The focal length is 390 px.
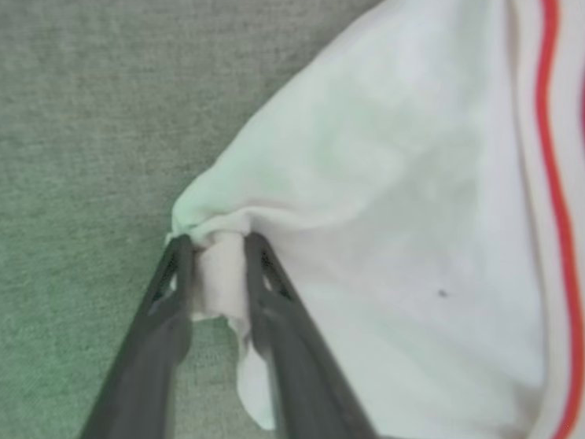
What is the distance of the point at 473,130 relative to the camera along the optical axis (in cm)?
10.3

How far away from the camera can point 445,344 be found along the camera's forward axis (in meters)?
0.120

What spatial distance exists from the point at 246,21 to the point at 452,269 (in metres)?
0.085

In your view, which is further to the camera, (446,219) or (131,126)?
(446,219)

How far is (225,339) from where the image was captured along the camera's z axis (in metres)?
0.103

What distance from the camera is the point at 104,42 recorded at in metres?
0.071

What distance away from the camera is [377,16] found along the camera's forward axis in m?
0.084

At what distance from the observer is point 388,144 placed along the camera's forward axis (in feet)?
0.319

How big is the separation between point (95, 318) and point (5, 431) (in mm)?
44

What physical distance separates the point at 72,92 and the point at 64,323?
0.056 metres

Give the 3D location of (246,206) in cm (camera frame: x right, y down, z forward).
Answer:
(-1.1, -0.3, 9.0)

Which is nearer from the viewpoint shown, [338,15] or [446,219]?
[338,15]

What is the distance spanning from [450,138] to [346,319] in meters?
0.054

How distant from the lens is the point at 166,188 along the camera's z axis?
84 millimetres

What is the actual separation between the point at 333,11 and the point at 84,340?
0.097m

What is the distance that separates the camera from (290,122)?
3.42 inches

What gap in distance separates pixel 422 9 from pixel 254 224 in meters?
0.061

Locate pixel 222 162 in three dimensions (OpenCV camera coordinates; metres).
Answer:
(-0.015, -0.013, 0.085)

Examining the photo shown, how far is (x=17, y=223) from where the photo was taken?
7.7 centimetres

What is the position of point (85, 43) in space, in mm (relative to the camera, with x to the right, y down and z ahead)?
(-42, -36, 70)

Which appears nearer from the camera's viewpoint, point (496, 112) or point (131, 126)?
point (131, 126)
